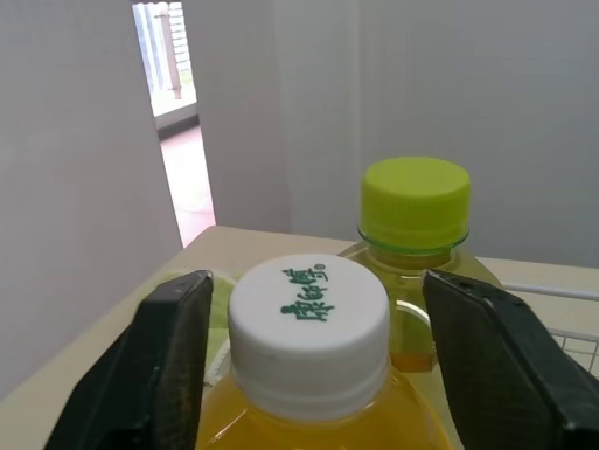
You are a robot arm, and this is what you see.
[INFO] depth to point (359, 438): 3.5 inches.
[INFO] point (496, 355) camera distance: 2.8 inches.
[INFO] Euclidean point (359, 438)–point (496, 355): 1.3 inches.
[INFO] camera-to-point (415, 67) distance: 31.4 inches.
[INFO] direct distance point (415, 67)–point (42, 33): 23.3 inches.
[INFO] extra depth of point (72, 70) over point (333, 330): 25.8 inches.
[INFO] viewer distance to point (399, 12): 30.7 inches.
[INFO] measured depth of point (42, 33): 26.3 inches.
